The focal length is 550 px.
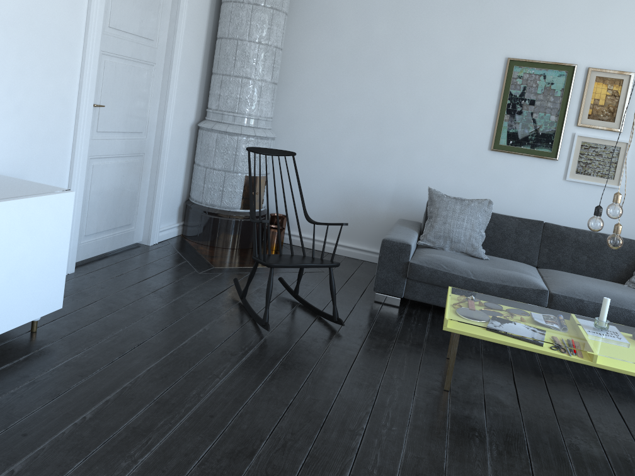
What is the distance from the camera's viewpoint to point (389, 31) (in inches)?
192

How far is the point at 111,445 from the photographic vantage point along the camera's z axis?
83.5 inches

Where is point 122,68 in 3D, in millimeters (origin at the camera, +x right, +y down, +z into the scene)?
(-1395, -1209, 3854)

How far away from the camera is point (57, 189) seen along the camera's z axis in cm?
874

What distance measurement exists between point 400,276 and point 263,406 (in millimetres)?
1800

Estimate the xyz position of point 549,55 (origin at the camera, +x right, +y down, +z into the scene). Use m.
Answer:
(1.97, -1.55, 4.58)

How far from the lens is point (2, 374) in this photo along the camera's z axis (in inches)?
96.5

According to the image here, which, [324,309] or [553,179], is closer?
[324,309]

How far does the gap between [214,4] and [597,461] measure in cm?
437

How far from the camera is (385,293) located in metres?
4.12

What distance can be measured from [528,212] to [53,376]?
390 centimetres

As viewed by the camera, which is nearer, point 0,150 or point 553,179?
point 0,150

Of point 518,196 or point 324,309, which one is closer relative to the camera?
point 324,309

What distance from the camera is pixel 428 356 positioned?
3.35m

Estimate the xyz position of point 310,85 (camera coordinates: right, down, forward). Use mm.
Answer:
(-63, -1442, 5149)

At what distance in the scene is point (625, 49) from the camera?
174 inches

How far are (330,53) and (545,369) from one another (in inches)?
127

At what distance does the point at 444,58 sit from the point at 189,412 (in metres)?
3.72

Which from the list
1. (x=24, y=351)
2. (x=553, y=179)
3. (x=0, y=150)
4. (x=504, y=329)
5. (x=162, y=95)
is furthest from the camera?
(x=504, y=329)

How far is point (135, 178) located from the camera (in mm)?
4359

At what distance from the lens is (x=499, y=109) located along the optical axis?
4.74 metres

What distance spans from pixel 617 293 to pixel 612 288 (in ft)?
0.53

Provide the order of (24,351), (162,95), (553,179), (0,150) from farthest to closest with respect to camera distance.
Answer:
(553,179) → (162,95) → (0,150) → (24,351)
